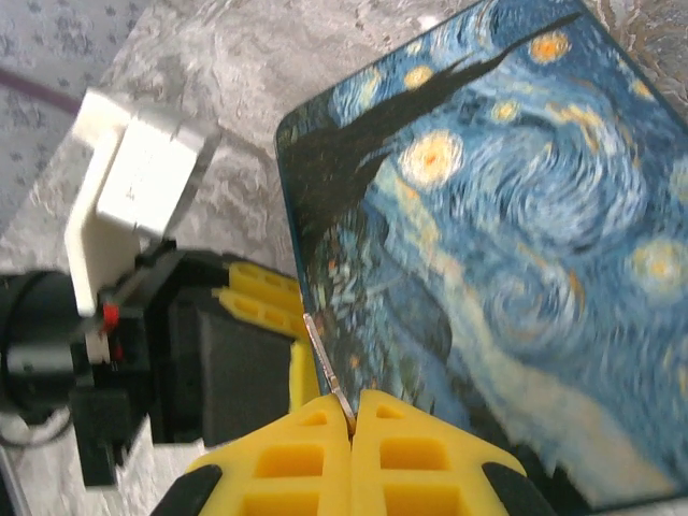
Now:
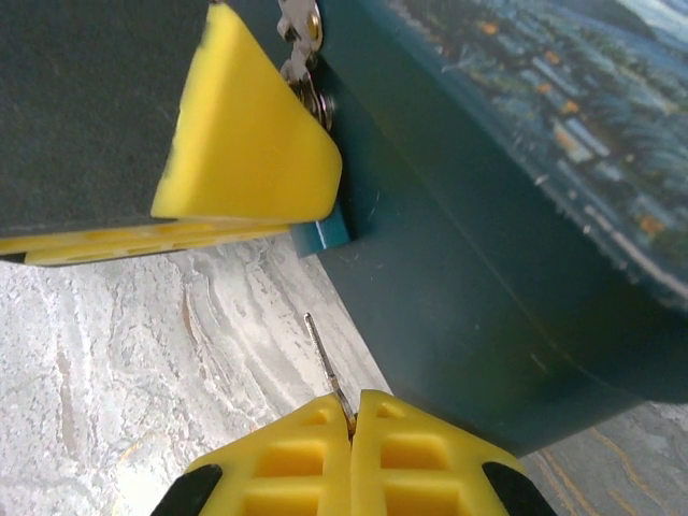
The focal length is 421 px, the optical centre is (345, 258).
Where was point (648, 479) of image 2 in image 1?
out of view
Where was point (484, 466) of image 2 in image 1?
on the gripper
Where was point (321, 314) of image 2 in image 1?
hidden
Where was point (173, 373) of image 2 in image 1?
hidden
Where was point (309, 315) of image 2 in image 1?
hidden
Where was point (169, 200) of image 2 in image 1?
out of view
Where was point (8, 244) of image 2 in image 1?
out of view
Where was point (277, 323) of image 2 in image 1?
hidden
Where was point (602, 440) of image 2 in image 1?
out of view
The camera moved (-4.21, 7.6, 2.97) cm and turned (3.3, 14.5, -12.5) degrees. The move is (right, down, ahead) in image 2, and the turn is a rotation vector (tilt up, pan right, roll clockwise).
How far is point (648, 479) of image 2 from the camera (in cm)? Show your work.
In image 1: out of view, so can't triangulate
Depth ≈ 12.1 cm
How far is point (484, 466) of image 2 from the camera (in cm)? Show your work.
In image 1: it moves with the camera, so can't triangulate
Depth ≈ 6.2 cm
